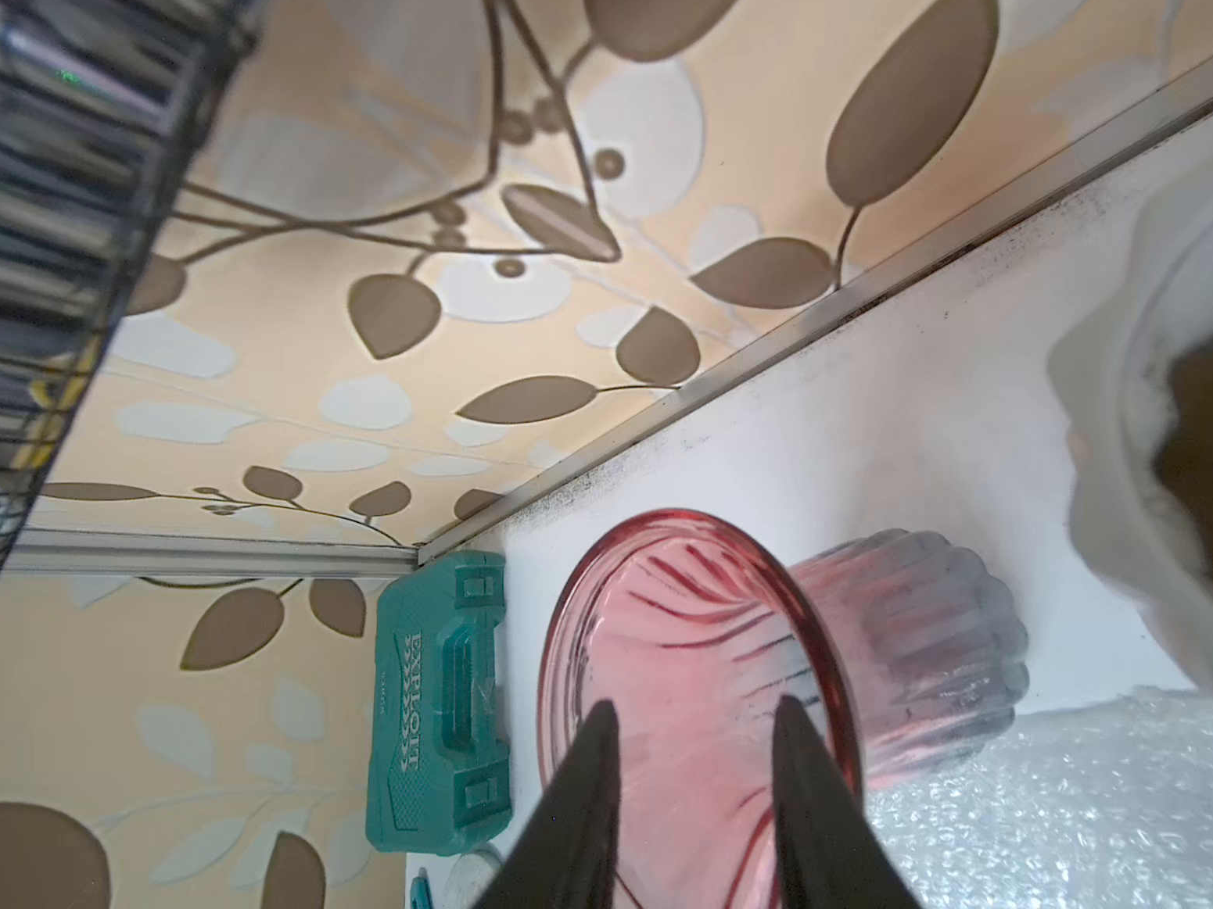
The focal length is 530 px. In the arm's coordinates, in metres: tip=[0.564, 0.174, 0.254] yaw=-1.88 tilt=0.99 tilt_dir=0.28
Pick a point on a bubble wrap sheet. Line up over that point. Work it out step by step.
Bubble wrap sheet: pixel (1130, 803)
Going straight down, the gripper lands at: (992, 656)
Offset right in the image ≈ 0.044 m
Offset up in the image ≈ -0.053 m
Image right, in the arm's axes = (cos(yaw), sin(yaw)) = (cos(-1.88), sin(-1.88)) = (-0.304, -0.953)
Image up, in the arm's axes = (-sin(yaw), cos(yaw)) = (0.953, -0.304)
Move = offset right × image right + offset up × image up = 0.044 × (-0.304, -0.953) + (-0.053) × (0.953, -0.304) = (-0.064, -0.026) m
Goal = tip + move = (0.564, 0.174) + (-0.064, -0.026) = (0.500, 0.148) m
Length of the move = √((-0.064)² + (-0.026)²) = 0.069 m
Lined up already (within 0.02 m)? 0.069 ≥ 0.02, so no
